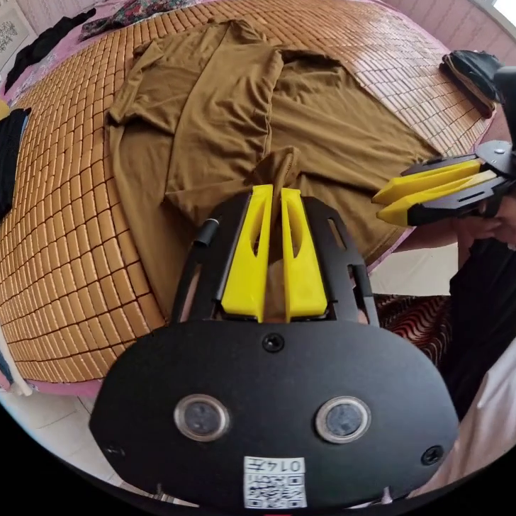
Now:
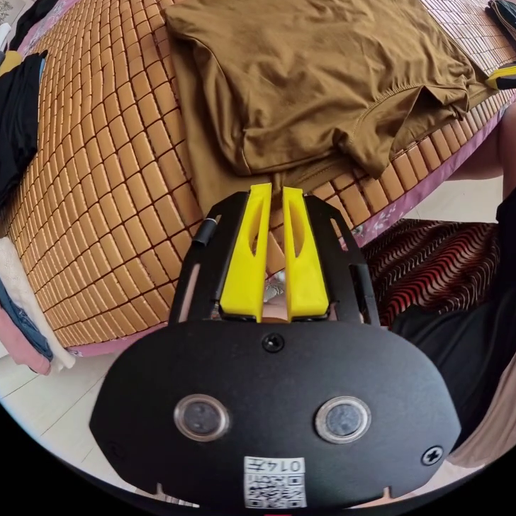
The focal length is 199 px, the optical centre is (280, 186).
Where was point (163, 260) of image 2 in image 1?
[95, 331]
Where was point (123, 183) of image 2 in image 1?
[70, 264]
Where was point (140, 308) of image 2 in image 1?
[81, 363]
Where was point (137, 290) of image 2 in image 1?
[78, 348]
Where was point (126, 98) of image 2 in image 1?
[76, 192]
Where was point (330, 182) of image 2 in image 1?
hidden
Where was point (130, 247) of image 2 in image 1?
[73, 315]
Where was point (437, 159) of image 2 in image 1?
hidden
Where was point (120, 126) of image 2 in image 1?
[71, 216]
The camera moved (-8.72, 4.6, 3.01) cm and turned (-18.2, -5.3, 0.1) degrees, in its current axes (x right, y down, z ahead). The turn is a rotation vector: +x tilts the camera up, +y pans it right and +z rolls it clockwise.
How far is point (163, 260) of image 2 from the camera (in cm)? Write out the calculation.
In image 1: (95, 331)
Lens distortion: too large to triangulate
Depth by eye ~ 16.3 cm
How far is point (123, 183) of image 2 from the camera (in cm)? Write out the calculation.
In image 1: (70, 264)
Lens distortion: too large to triangulate
Depth by eye ~ 16.9 cm
